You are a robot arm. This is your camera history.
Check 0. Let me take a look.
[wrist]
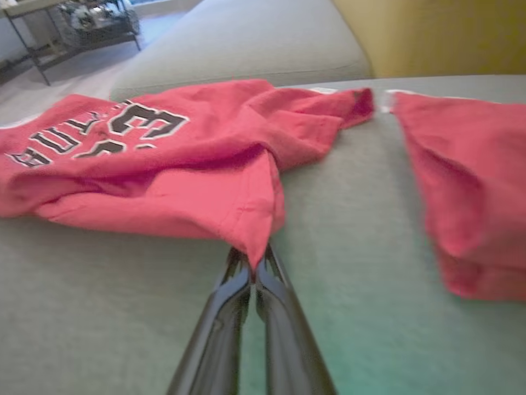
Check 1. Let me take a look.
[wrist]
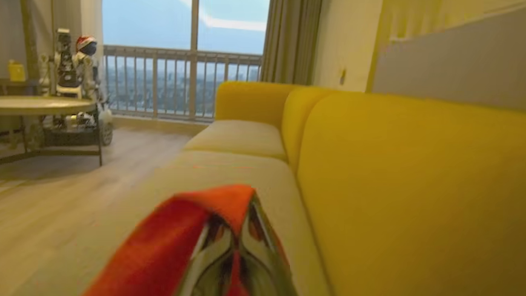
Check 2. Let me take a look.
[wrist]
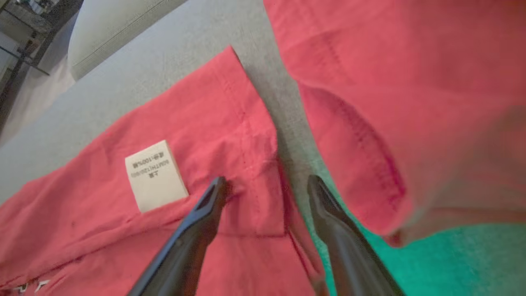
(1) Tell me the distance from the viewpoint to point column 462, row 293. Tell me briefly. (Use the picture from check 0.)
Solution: Its depth is about 12.7 cm.
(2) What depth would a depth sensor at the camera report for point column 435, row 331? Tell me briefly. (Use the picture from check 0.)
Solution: 12.2 cm, roughly.
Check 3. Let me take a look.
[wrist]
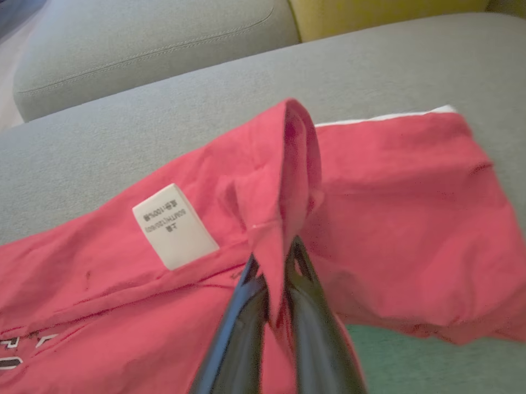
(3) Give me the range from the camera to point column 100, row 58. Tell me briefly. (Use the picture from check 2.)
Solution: Somewhere near 43.1 cm.
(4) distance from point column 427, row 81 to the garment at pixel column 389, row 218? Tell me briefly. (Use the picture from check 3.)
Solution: I get 18.2 cm.
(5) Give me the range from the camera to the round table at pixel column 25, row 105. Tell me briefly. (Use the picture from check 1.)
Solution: 161.8 cm or so.
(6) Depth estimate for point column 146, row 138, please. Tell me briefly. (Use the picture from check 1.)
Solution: Point column 146, row 138 sits about 313.1 cm away.
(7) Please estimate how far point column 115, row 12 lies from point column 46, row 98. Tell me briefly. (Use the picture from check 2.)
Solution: approx 188.1 cm
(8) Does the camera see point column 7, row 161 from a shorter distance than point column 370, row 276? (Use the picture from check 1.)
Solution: no
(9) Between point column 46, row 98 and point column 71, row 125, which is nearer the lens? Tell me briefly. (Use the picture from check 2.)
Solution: Closer: point column 71, row 125
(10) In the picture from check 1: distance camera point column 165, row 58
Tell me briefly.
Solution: It's about 368.4 cm away.
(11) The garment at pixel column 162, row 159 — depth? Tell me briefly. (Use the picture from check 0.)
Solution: Its depth is about 16.2 cm.
